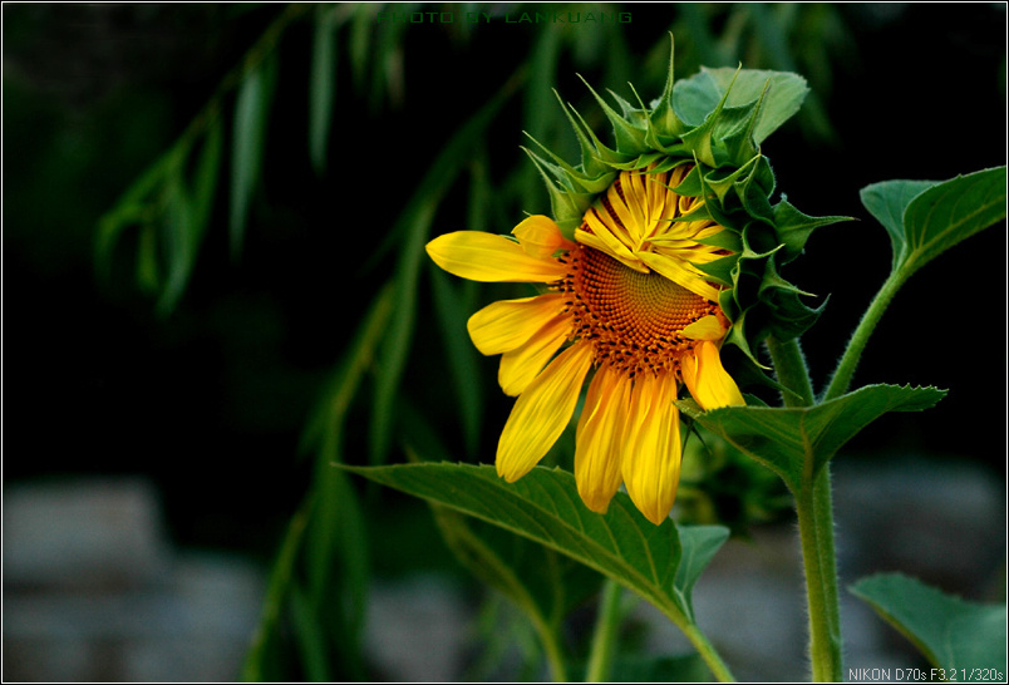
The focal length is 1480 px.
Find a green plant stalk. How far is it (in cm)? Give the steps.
Pixel: (812, 521)
Edge pixels: (790, 340), (831, 679)
Size in the image = sqrt((831 - 790)^2 + (679 - 340)^2) = 341 px
Physical size: about 13.2 cm
Distance from the camera = focal length * physical size / size in the image = 1480 * 13.2 / 341 = 57.3 cm
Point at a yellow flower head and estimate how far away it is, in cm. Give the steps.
Pixel: (643, 281)
Edge pixels: (511, 481), (748, 70)
Size in the image = sqrt((748 - 511)^2 + (481 - 70)^2) = 474 px
Physical size: about 17.2 cm
Distance from the camera = focal length * physical size / size in the image = 1480 * 17.2 / 474 = 53.7 cm
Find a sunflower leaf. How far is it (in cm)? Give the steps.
Pixel: (570, 527)
Edge pixels: (340, 467), (702, 568)
Size in the image = sqrt((702 - 340)^2 + (568 - 467)^2) = 376 px
Physical size: about 15.5 cm
Distance from the camera = focal length * physical size / size in the image = 1480 * 15.5 / 376 = 61.0 cm
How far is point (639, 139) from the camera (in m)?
0.524
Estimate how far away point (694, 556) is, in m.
0.682
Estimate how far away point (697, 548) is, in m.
0.689
